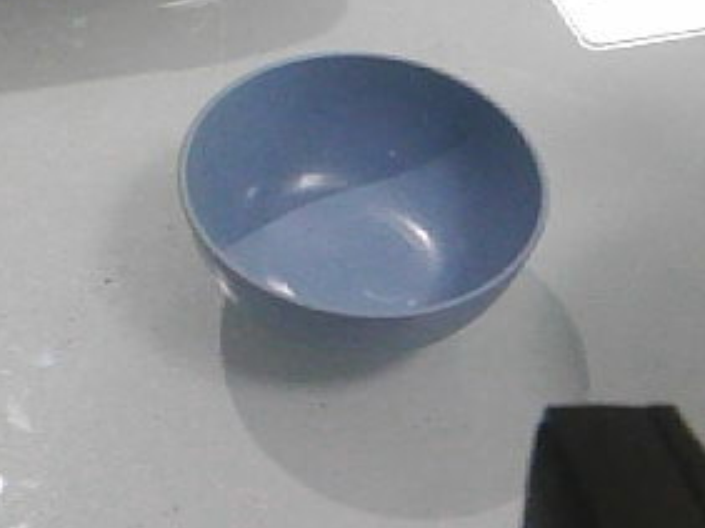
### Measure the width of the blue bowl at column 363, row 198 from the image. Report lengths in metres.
Something like 0.131 metres.

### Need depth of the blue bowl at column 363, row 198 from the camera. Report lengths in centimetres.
Roughly 50.7 centimetres from the viewpoint.

